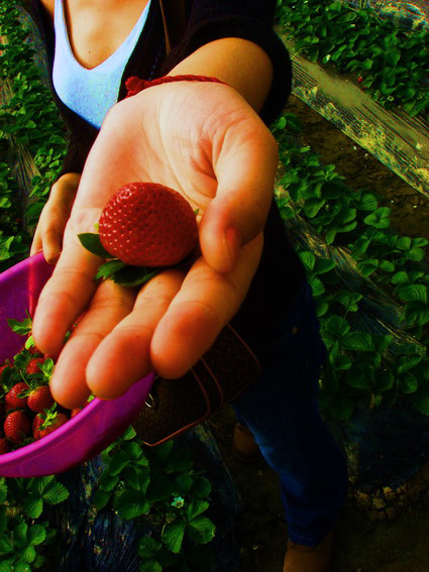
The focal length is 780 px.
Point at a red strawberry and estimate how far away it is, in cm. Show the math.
Location: (148, 225)
Edge pixels: (100, 217), (197, 233)
Apparent span = √((197 − 100)² + (233 − 217)²) = 98 px
True span ≈ 4.7 cm
Distance = focal length × true span ÷ apparent span = 780 × 4.7 ÷ 98 = 37.4 cm
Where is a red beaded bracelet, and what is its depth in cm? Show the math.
Location: (145, 84)
Edge pixels: (125, 86), (224, 82)
Apparent span = √((224 − 125)² + (86 − 82)²) = 99 px
True span ≈ 5.4 cm
Distance = focal length × true span ÷ apparent span = 780 × 5.4 ÷ 99 = 42.5 cm
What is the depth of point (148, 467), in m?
0.56
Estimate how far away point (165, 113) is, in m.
0.40
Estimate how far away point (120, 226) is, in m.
0.37
